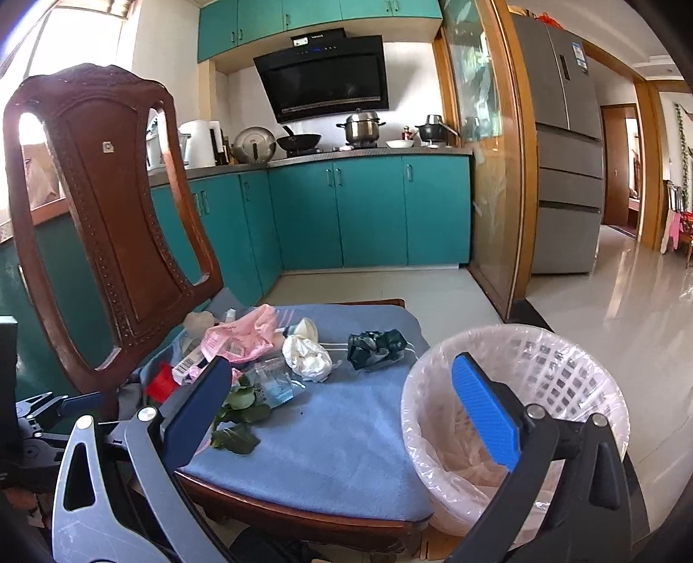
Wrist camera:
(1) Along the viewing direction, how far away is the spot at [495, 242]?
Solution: 47.5 inches.
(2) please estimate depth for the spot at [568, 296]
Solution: 46.2 inches.
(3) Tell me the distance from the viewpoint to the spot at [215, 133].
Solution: 41.7 inches.
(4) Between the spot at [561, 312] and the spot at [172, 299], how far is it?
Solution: 63.5 inches.
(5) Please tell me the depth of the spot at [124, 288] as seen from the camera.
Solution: 12.2 inches.
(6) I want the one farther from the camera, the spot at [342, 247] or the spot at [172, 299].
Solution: The spot at [342, 247].
